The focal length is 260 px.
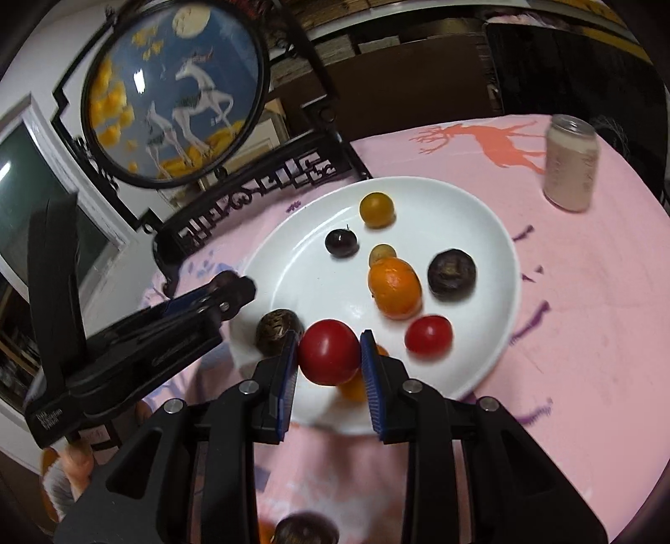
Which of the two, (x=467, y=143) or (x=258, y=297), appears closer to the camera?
(x=258, y=297)

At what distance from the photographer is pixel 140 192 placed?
1.005 meters

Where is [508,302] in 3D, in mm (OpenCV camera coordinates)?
(116, 19, 140)

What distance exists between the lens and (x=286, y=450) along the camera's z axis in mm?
164

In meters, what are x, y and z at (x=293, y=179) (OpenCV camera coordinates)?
(-0.058, -0.142, 0.372)

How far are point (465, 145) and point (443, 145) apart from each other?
3.5cm

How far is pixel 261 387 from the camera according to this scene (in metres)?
0.075

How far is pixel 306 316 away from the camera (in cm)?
23.6

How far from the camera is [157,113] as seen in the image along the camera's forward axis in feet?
0.813

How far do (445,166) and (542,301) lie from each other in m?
0.222

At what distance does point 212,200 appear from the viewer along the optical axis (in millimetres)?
366

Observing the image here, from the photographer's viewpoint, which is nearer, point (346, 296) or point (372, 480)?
point (372, 480)

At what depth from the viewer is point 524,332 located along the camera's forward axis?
0.477ft

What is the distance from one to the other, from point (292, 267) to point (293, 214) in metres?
0.065

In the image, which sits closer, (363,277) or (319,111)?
(363,277)

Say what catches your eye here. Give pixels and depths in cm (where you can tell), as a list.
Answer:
- red tomato (329, 352): 11.0 cm
- orange fruit (354, 387): 15.1 cm
- yellow-orange fruit (377, 209): 24.8 cm
- pale can (570, 164)
- small dark plum-like fruit (341, 242): 24.6 cm
- dark brown fruit (451, 274): 17.4 cm

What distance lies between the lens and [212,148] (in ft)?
1.017

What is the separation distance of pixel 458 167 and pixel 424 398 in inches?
12.41
